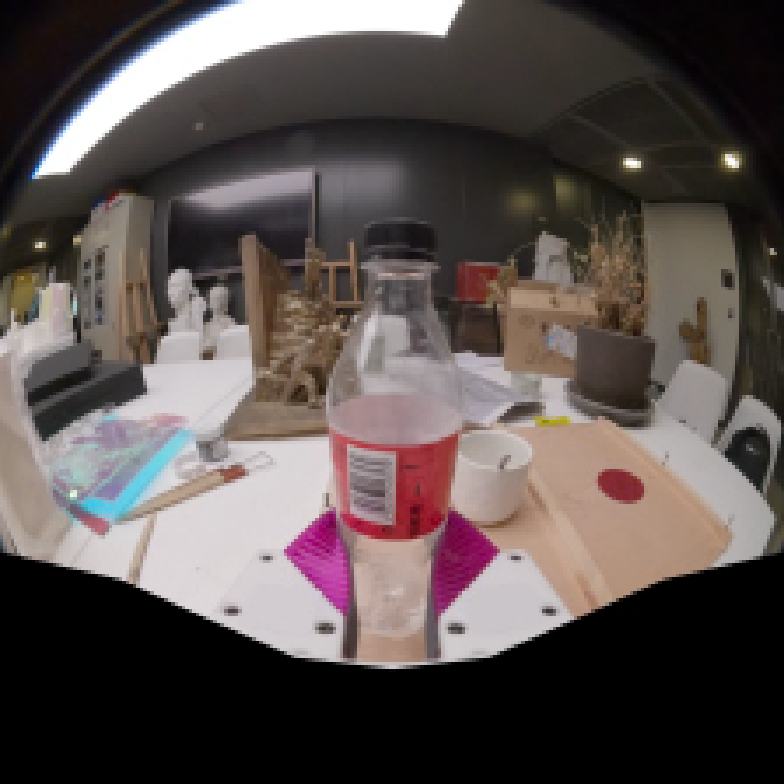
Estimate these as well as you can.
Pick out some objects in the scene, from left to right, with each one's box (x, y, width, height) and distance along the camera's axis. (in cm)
wooden handled tool: [119, 455, 154, 67]; 39.6 cm
white chair: [154, 332, 49, 32]; 153.2 cm
white plaster bust: [168, 270, 38, 62]; 193.3 cm
small glass jar: [192, 424, 36, 38]; 42.8 cm
white plaster bust: [203, 284, 31, 66]; 205.8 cm
white chair: [214, 326, 38, 34]; 143.5 cm
white ceramic cup: [452, 430, 80, 95]; 29.2 cm
cardboard box: [504, 280, 94, 98]; 87.3 cm
potted dried plant: [570, 214, 84, 196]; 53.6 cm

